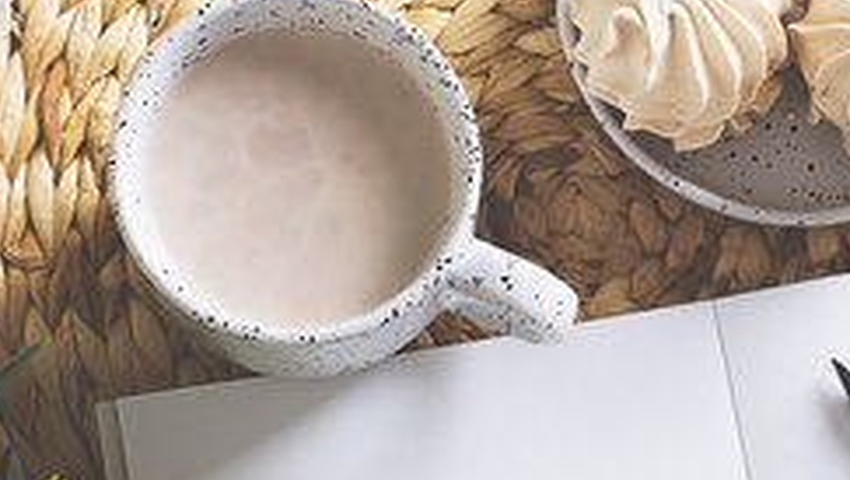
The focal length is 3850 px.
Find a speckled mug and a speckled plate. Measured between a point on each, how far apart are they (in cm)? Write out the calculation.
Speckled mug: at (425, 292), depth ≈ 100.0 cm
Speckled plate: at (788, 131), depth ≈ 106.7 cm
Offset in the image plane ≈ 10.2 cm
Depth offset = 106.7 - 100.0 = 6.7 cm
Distance = √(offset in the image plane² + depth offset²) = √(10.2² + 6.7²) = 12.2 cm
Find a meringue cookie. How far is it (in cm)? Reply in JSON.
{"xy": [680, 26], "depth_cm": 102.3}
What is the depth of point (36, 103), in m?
1.060
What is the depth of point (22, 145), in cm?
105.6
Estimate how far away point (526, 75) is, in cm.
107.5
